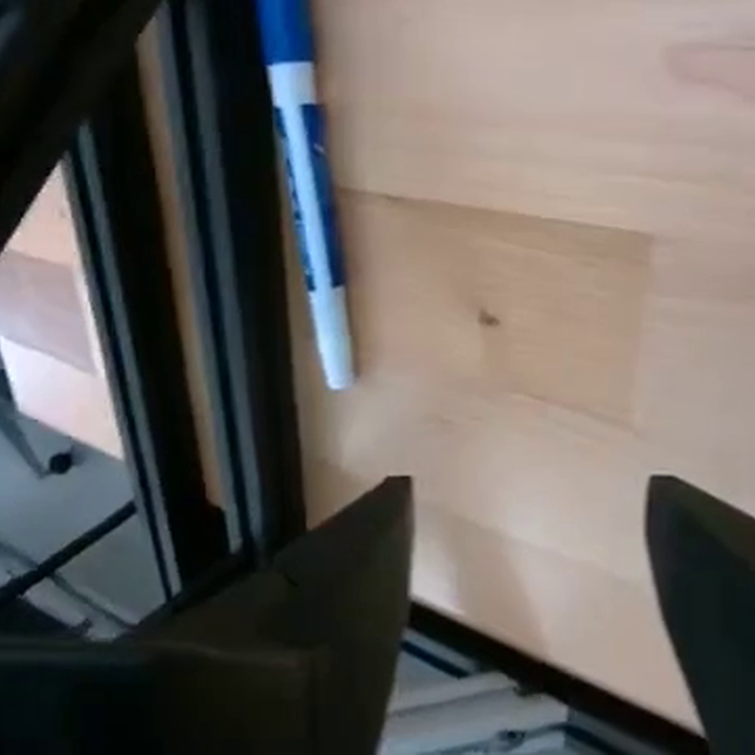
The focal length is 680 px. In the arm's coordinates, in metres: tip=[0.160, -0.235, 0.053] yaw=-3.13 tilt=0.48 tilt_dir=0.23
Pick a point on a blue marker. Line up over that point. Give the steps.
Blue marker: at (303, 200)
Spot straight below the gripper: (613, 360)
Offset right in the picture ≈ -0.087 m
Offset up in the picture ≈ 0.030 m
Picture right, in the arm's axes = (cos(yaw), sin(yaw)) = (cos(-3.13), sin(-3.13)) = (-1.000, -0.012)
Picture up, in the arm's axes = (-sin(yaw), cos(yaw)) = (0.012, -1.000)
Move = offset right × picture right + offset up × picture up = -0.087 × (-1.000, -0.012) + 0.030 × (0.012, -1.000) = (0.087, -0.029) m
Goal = tip + move = (0.160, -0.235) + (0.087, -0.029) = (0.247, -0.264) m
Distance to move = √(0.087² + (-0.029)²) = 0.092 m
Lined up before moving (within 0.02 m)? 0.092 ≥ 0.02, so no
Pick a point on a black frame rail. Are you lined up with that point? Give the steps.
Black frame rail: at (200, 315)
Spot straight below the gripper: (613, 360)
Offset right in the picture ≈ -0.123 m
Offset up in the picture ≈ -0.006 m (measured parallel to the ground, though from here the point appears above the landing spot)
Picture right, in the arm's axes = (cos(yaw), sin(yaw)) = (cos(-3.13), sin(-3.13)) = (-1.000, -0.012)
Picture up, in the arm's axes = (-sin(yaw), cos(yaw)) = (0.012, -1.000)
Move = offset right × picture right + offset up × picture up = -0.123 × (-1.000, -0.012) + (-0.006) × (0.012, -1.000) = (0.123, 0.007) m
Goal = tip + move = (0.160, -0.235) + (0.123, 0.007) = (0.283, -0.228) m
Distance to move = √(0.123² + 0.007²) = 0.123 m
Lined up (within 0.02 m)? 0.123 ≥ 0.02, so no
